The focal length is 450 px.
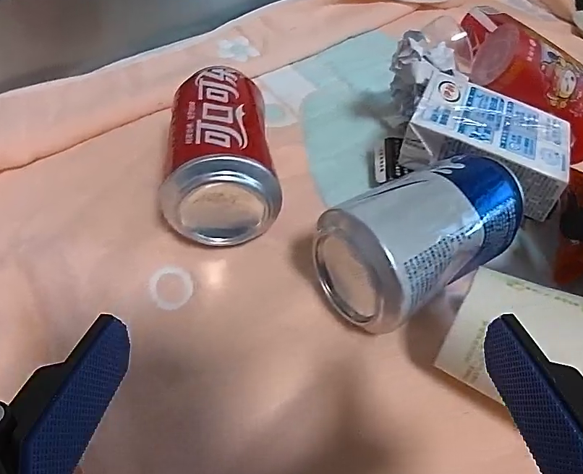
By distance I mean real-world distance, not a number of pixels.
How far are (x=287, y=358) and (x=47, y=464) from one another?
0.15m

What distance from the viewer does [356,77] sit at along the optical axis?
0.41m

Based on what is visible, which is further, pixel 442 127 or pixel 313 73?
pixel 313 73

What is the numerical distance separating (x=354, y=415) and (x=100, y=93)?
0.997 ft

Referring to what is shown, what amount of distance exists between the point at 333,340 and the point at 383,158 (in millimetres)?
138

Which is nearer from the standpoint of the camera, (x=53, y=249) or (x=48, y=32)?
(x=53, y=249)

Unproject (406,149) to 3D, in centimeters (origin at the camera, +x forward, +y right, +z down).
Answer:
(27.5, 7.4, -5.5)

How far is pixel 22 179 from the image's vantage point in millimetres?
283

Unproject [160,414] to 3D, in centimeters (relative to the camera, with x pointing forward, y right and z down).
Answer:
(19.1, -6.1, 8.3)

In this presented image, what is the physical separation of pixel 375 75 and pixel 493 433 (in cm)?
34.0

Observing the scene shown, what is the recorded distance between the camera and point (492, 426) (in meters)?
0.19

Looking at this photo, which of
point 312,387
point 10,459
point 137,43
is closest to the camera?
point 10,459

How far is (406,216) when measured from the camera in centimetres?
19.4

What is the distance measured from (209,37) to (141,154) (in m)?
0.17

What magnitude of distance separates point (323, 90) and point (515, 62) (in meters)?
0.18

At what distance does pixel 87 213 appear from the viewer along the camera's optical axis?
10.57 inches

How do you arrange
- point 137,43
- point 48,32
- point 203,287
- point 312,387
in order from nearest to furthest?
point 312,387
point 203,287
point 48,32
point 137,43

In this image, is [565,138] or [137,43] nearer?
[565,138]

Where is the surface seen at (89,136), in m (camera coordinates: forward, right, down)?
(0.317, -0.158, -0.075)

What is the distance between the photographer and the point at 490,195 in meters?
0.21

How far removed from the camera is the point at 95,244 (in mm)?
252

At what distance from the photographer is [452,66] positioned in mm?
318

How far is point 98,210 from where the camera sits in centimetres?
27.0
